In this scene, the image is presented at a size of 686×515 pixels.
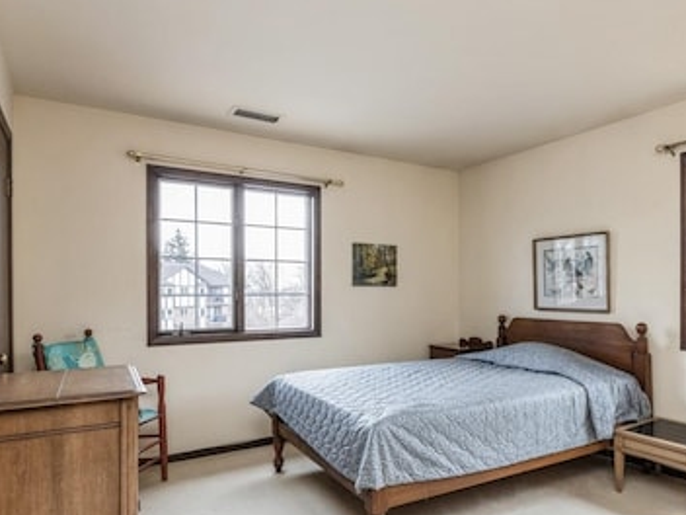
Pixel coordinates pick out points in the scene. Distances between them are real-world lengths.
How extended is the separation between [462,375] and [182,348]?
2181 mm

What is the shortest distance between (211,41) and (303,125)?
1326mm

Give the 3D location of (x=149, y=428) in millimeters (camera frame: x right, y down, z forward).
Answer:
(-1409, 1297, 3994)

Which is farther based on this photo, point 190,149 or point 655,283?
point 190,149

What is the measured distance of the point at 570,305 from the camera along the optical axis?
402 centimetres

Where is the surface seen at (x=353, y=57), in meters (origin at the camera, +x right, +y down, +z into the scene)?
(0.09, -1.11, 3.02)

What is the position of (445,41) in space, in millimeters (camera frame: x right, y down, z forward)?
(570, -1136, 2779)

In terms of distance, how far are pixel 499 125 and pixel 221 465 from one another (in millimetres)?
3396

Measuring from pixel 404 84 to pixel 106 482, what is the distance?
8.83 feet

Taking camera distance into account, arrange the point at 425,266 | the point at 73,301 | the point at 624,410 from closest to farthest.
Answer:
1. the point at 624,410
2. the point at 73,301
3. the point at 425,266

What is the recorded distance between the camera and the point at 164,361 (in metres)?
4.09

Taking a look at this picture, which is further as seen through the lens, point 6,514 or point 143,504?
point 143,504

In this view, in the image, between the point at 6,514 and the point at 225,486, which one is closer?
the point at 6,514

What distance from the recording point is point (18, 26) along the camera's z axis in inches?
116

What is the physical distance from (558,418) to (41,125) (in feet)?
13.0

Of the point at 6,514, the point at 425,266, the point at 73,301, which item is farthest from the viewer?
the point at 425,266

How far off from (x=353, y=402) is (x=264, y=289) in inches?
75.0

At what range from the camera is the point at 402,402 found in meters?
2.77

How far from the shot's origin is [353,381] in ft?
11.3

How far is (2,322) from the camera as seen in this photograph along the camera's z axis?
330cm

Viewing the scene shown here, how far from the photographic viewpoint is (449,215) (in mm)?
5439

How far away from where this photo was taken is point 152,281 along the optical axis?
13.5 feet

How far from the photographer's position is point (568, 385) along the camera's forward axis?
316 centimetres
